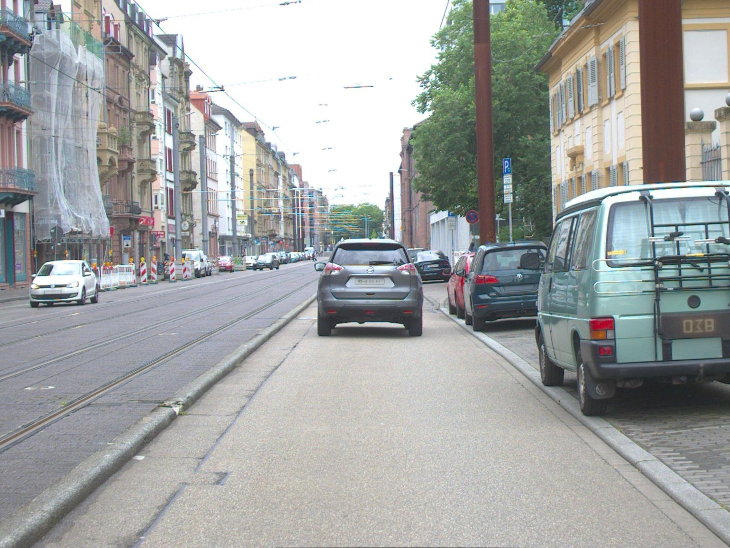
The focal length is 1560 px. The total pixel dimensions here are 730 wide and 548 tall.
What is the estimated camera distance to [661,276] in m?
12.9

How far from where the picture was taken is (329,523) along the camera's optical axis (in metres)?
8.68

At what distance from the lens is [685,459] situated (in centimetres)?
1138

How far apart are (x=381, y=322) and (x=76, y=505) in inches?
685

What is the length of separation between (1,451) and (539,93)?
165ft

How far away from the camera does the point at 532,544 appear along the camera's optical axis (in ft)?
26.8

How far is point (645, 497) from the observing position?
9.87 meters

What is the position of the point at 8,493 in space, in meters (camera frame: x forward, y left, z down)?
(9.15, 2.07, 1.27)

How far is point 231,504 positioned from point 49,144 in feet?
227

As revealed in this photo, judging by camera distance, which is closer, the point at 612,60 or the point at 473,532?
the point at 473,532

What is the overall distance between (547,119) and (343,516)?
53.6 metres

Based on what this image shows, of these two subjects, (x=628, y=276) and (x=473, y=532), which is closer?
(x=473, y=532)

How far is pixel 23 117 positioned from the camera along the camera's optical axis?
236 feet

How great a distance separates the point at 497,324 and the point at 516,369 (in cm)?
868

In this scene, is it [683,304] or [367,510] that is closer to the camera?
[367,510]

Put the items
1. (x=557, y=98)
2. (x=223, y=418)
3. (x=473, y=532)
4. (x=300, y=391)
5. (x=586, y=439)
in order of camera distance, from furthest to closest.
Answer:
(x=557, y=98)
(x=300, y=391)
(x=223, y=418)
(x=586, y=439)
(x=473, y=532)

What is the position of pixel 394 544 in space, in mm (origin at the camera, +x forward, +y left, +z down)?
(8161, -154, 1401)

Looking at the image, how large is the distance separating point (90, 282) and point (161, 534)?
4143 cm

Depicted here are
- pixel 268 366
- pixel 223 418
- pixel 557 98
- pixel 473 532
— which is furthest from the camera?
pixel 557 98

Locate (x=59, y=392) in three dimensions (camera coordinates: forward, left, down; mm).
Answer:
(15717, 3066, 1176)

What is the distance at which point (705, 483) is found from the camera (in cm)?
1012

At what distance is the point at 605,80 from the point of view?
146ft

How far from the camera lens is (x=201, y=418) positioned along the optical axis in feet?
46.1
